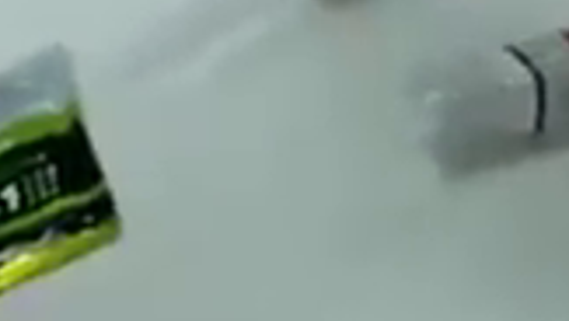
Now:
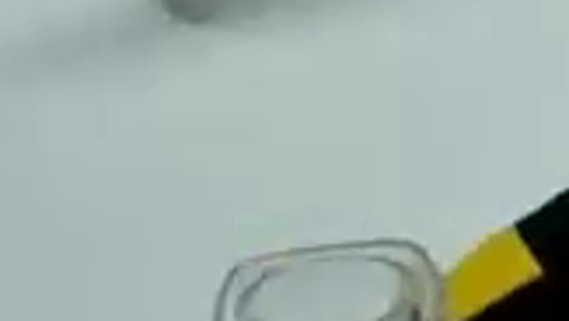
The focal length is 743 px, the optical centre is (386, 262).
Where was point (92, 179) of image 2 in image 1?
[277, 117]
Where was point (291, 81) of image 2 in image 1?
[428, 2]
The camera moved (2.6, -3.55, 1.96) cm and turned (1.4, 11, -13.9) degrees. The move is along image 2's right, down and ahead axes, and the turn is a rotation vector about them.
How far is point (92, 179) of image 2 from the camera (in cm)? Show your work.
Match in image 1: (277, 117)
Lens distortion: too large to triangulate
Depth ≈ 26.0 cm
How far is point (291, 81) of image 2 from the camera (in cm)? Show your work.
Match in image 1: (428, 2)
Lens distortion: too large to triangulate
Depth ≈ 33.0 cm
